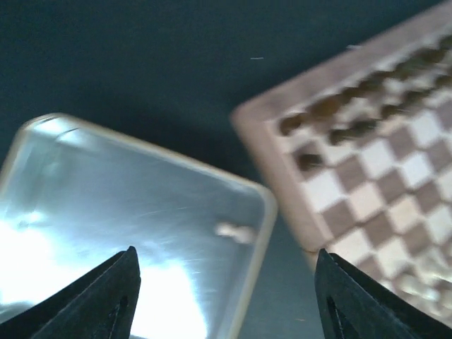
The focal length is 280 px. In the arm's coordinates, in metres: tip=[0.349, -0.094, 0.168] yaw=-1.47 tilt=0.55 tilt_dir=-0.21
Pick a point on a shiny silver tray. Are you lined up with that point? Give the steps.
Shiny silver tray: pixel (90, 191)
Where the gripper would land: (197, 219)
Offset right in the image ≈ -0.093 m
Offset up in the image ≈ 0.025 m
Image right, in the arm's axes = (cos(yaw), sin(yaw)) = (cos(-1.47), sin(-1.47)) = (0.101, -0.995)
Image up, in the arm's axes = (-sin(yaw), cos(yaw)) = (0.995, 0.101)
Move = offset right × image right + offset up × image up = -0.093 × (0.101, -0.995) + 0.025 × (0.995, 0.101) = (0.015, 0.095) m
New position = tip + move = (0.349, -0.094) + (0.015, 0.095) = (0.364, 0.001) m
Length of the move = √(0.015² + 0.095²) = 0.096 m
Lined up (within 0.02 m)? 0.096 ≥ 0.02, so no
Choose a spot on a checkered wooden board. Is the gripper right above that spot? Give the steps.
Checkered wooden board: pixel (369, 197)
Where the gripper would land: (197, 219)
Offset right in the image ≈ 0.156 m
Offset up in the image ≈ 0.021 m
Image right, in the arm's axes = (cos(yaw), sin(yaw)) = (cos(-1.47), sin(-1.47)) = (0.101, -0.995)
Image up, in the arm's axes = (-sin(yaw), cos(yaw)) = (0.995, 0.101)
Move = offset right × image right + offset up × image up = 0.156 × (0.101, -0.995) + 0.021 × (0.995, 0.101) = (0.037, -0.153) m
New position = tip + move = (0.349, -0.094) + (0.037, -0.153) = (0.386, -0.247) m
Length of the move = √(0.037² + (-0.153)²) = 0.157 m
Lined up (within 0.02 m)? 0.157 ≥ 0.02, so no
